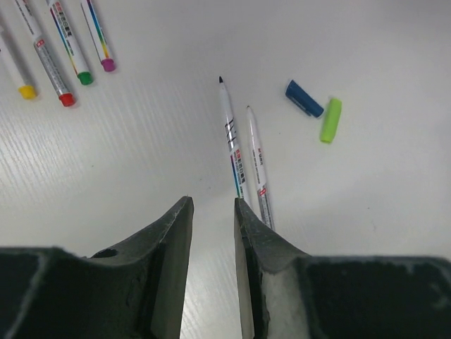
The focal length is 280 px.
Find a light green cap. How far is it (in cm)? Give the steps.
Pixel: (332, 114)
Edges: (325, 142), (336, 99)
Size in pixels = √((336 − 325)² + (142 − 99)²) = 44 px
True size ≈ 4.3 cm
Depth = focal length × true size ÷ size in pixels = 280 × 4.3 ÷ 44 = 27.4 cm
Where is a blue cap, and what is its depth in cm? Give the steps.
Pixel: (294, 93)
Edges: (288, 87), (319, 115)
Size in pixels = √((319 − 288)² + (115 − 87)²) = 42 px
True size ≈ 4.0 cm
Depth = focal length × true size ÷ size in pixels = 280 × 4.0 ÷ 42 = 26.7 cm
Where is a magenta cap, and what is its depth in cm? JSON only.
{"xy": [108, 65], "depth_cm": 22.9}
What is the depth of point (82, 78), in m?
0.224
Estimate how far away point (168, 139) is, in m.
0.240
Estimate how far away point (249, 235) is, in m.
0.093
